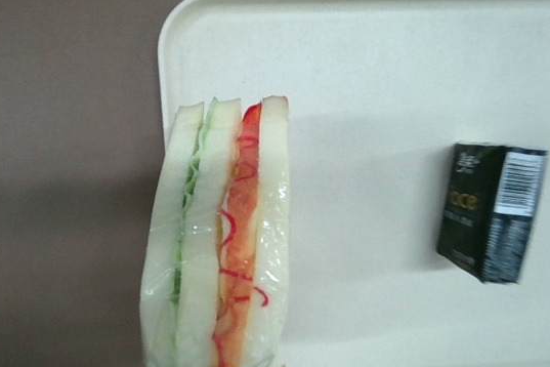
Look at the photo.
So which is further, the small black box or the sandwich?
The small black box.
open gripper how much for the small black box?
53 mm.
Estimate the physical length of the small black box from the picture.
76 mm.
